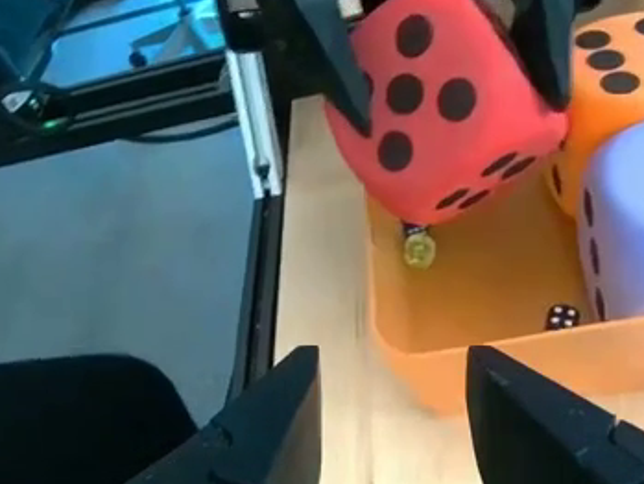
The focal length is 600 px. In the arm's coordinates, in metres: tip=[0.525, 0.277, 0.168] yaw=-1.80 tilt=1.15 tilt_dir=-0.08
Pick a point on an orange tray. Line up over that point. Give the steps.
Orange tray: at (632, 348)
Where the gripper would land: below the image
Error right in the image: about 0.065 m
Error up in the image: about 0.071 m
Image right, in the arm's axes = (cos(yaw), sin(yaw)) = (cos(-1.80), sin(-1.80)) = (-0.227, -0.974)
Image up, in the arm's axes = (-sin(yaw), cos(yaw)) = (0.974, -0.227)
Move = error right * image right + error up * image up = 0.065 * (-0.227, -0.974) + 0.071 * (0.974, -0.227) = (0.054, -0.079) m
New position = tip + move = (0.525, 0.277) + (0.054, -0.079) = (0.579, 0.198) m
Distance to move = sqrt(0.054^2 + (-0.079)^2) = 0.096 m
Lined up before moving (within 0.02 m)? 0.096 >= 0.02, so no
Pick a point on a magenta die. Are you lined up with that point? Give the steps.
Magenta die: at (447, 108)
Where the gripper would land: below the image
Error right in the image: about 0.016 m
Error up in the image: about 0.142 m
Image right, in the arm's axes = (cos(yaw), sin(yaw)) = (cos(-1.80), sin(-1.80)) = (-0.227, -0.974)
Image up, in the arm's axes = (-sin(yaw), cos(yaw)) = (0.974, -0.227)
Move = error right * image right + error up * image up = 0.016 * (-0.227, -0.974) + 0.142 * (0.974, -0.227) = (0.135, -0.048) m
New position = tip + move = (0.525, 0.277) + (0.135, -0.048) = (0.660, 0.229) m
Distance to move = sqrt(0.135^2 + (-0.048)^2) = 0.143 m
Lined up (within 0.02 m)? 0.143 >= 0.02, so no
